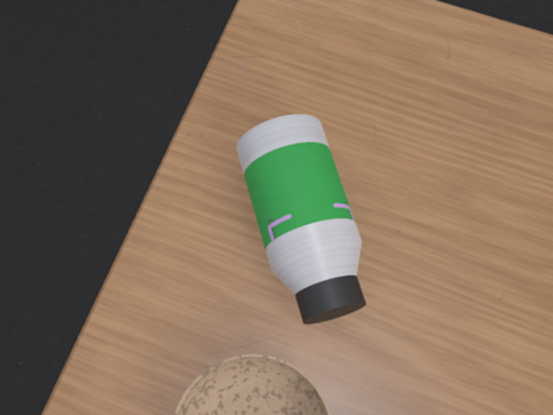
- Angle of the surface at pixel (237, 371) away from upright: 32°
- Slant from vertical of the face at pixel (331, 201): 59°
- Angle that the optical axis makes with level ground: 70°
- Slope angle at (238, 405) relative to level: 0°
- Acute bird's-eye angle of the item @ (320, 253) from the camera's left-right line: 74°
